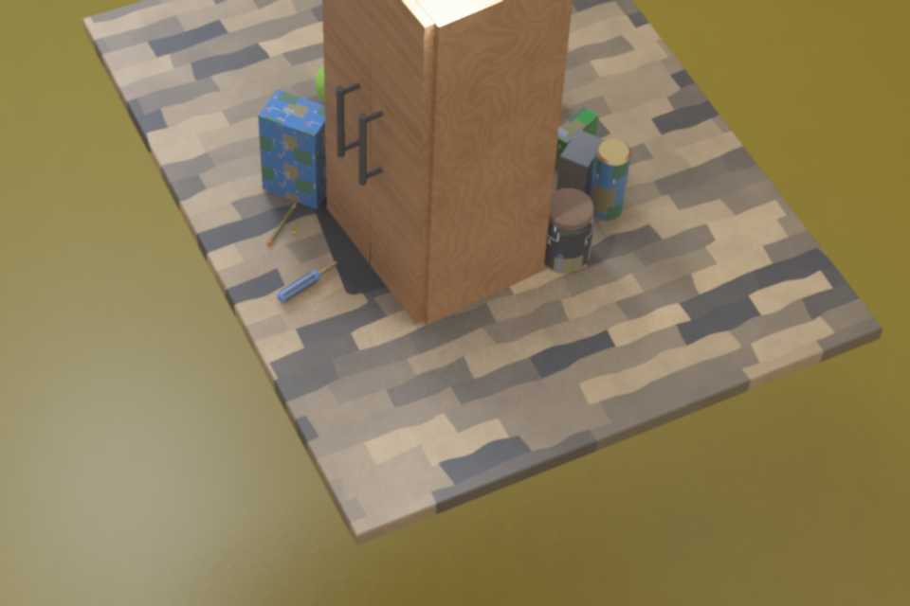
**Question:** The box @ (578, 163) and the spot at (29, 119): which of them is farther from the lens?
[A] the box @ (578, 163)
[B] the spot at (29, 119)
**Answer:** [B]

**Question:** The spot at (452, 403) from the box @ (578, 163), distance?
[A] 0.44 meters
[B] 0.28 meters
**Answer:** [A]

**Question:** If I'm looking through this camera, how far away is the screwdriver @ (302, 283)?
[A] 2.99 meters
[B] 1.52 meters
[C] 5.89 meters
**Answer:** [A]

**Question:** Who's farther from the camera here, the spot at (514, 54) or the pencil @ (281, 225)?
[A] the spot at (514, 54)
[B] the pencil @ (281, 225)
**Answer:** [B]

**Question:** Which object has the greater depth, the spot at (186, 172) or the spot at (29, 596)?
[A] the spot at (29, 596)
[B] the spot at (186, 172)
**Answer:** [A]

**Question:** Which is nearer in depth, the spot at (452, 403) or the spot at (18, 520)?
[A] the spot at (452, 403)
[B] the spot at (18, 520)
**Answer:** [A]

**Question:** does the spot at (316, 72) sit further than 1 meter away from the lens
[A] No
[B] Yes
**Answer:** [B]

